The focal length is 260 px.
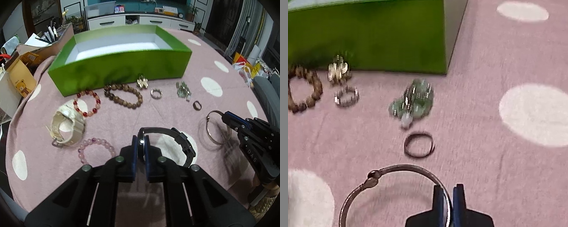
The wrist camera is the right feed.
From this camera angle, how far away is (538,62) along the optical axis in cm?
24.1

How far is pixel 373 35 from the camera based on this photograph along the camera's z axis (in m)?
0.217

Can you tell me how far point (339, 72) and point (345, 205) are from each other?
0.134 m

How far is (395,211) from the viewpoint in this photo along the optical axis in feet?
0.482

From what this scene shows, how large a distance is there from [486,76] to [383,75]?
9.6 cm

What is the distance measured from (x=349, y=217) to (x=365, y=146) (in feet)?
0.180

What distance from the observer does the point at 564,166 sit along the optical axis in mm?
156

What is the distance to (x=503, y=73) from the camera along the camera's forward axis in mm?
233

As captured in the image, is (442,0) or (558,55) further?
(558,55)

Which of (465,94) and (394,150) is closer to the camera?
(394,150)

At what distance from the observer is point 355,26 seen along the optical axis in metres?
0.215

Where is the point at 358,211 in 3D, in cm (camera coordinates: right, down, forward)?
(-4.3, 5.9, 14.8)

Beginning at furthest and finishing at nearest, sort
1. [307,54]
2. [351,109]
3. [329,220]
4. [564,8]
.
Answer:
[564,8] → [307,54] → [351,109] → [329,220]

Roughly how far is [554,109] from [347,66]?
192 millimetres

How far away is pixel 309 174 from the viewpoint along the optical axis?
0.170 metres

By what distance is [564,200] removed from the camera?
0.455ft

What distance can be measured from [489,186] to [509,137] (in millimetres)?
43

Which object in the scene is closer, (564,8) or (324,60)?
(324,60)

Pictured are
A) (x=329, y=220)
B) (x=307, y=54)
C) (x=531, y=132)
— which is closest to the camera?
(x=329, y=220)

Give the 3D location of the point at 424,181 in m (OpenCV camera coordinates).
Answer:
(-0.003, 0.043, 0.160)

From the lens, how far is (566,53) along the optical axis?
0.832 feet

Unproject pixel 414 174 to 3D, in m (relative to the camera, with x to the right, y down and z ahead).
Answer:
(-0.009, 0.039, 0.165)

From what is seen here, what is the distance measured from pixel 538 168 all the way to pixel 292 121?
0.201 metres
